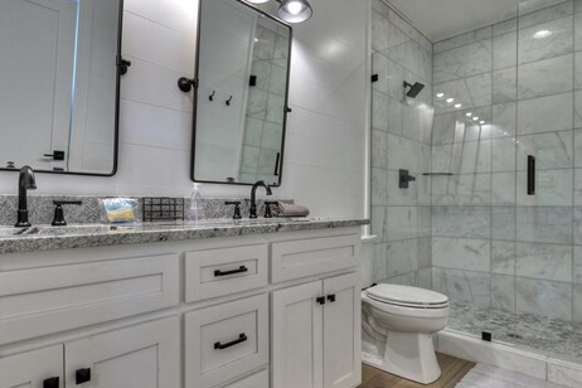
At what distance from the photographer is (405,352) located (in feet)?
6.94

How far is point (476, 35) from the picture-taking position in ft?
10.7

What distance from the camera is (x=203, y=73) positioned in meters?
1.69

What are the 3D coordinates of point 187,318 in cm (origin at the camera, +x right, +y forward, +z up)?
(-32, 108, -39)

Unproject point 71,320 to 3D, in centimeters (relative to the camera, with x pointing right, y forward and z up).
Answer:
(-54, 85, -31)

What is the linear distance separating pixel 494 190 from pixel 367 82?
4.79ft

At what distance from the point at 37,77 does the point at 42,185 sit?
1.25ft

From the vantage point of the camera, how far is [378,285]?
2416 millimetres

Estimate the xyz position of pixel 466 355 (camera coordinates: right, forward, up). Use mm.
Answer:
(1158, 2347, -1073)

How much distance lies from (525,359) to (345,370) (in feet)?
4.09

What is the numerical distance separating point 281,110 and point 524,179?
2.13 m

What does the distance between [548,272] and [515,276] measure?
0.73 feet

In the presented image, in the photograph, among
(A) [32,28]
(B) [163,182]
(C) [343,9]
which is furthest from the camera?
(C) [343,9]

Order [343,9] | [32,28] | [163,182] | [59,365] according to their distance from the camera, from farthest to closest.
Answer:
[343,9] > [163,182] > [32,28] > [59,365]

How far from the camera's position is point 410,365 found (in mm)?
2087

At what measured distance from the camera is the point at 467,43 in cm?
331

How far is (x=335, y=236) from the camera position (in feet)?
5.47

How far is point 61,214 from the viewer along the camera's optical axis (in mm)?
1209

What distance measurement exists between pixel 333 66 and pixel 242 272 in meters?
1.73

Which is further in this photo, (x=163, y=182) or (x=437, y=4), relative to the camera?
(x=437, y=4)

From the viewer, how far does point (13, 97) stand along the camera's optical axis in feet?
3.90

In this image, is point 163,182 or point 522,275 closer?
point 163,182

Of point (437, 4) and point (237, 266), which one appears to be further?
point (437, 4)
